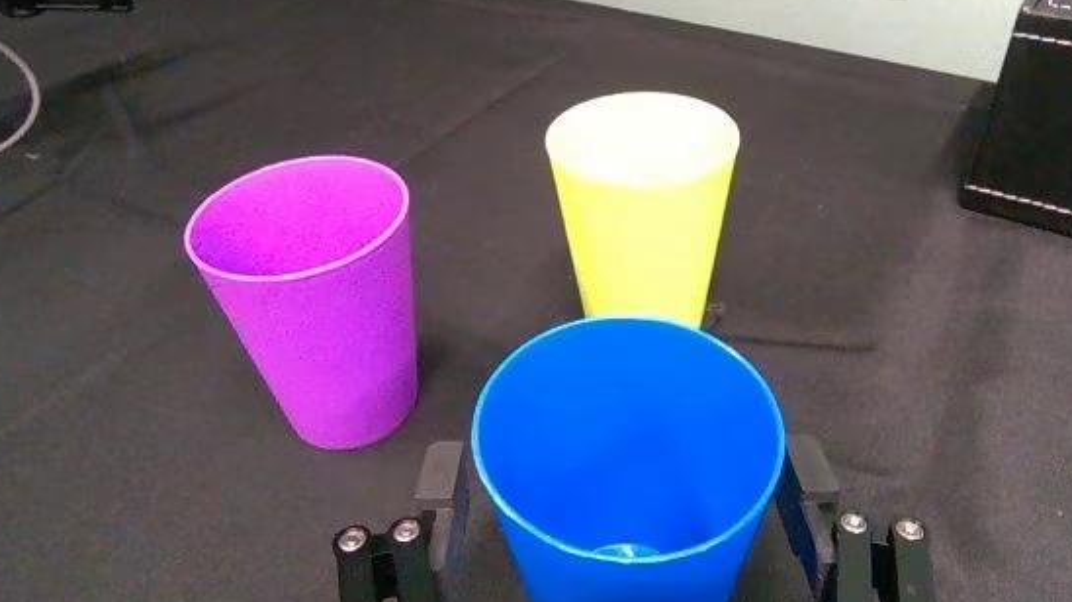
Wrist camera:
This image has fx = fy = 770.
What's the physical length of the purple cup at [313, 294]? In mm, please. 92 millimeters.
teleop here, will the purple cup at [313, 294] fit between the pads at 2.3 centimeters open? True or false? False.
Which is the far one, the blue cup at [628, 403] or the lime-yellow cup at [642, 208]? The lime-yellow cup.
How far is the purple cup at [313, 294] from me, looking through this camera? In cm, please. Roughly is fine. 20 centimeters.
